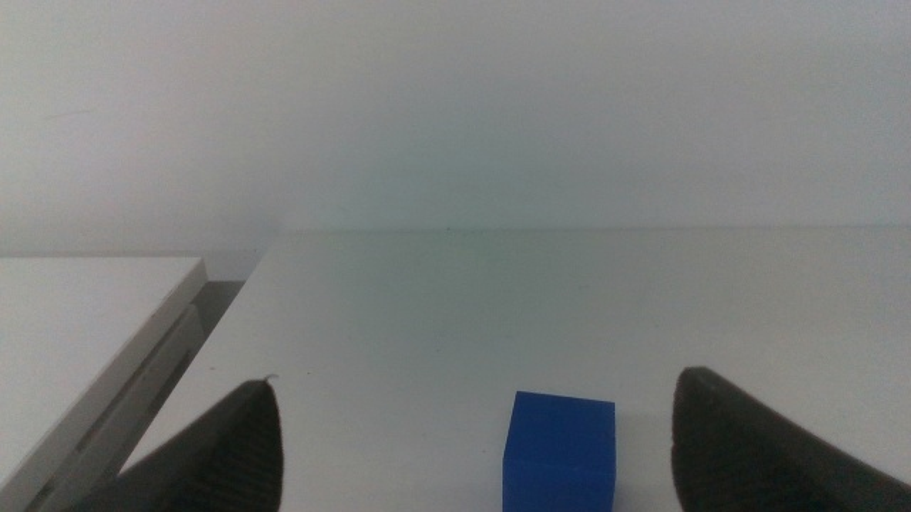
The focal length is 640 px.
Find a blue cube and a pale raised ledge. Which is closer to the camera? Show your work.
Blue cube: pixel (561, 448), depth: about 29.5 cm
Pale raised ledge: pixel (86, 327), depth: about 49.9 cm
Comparison: 29.5 < 49.9
Closer to the camera: blue cube
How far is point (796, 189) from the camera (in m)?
0.608
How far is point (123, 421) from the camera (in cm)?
47.0
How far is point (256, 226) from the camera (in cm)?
64.9
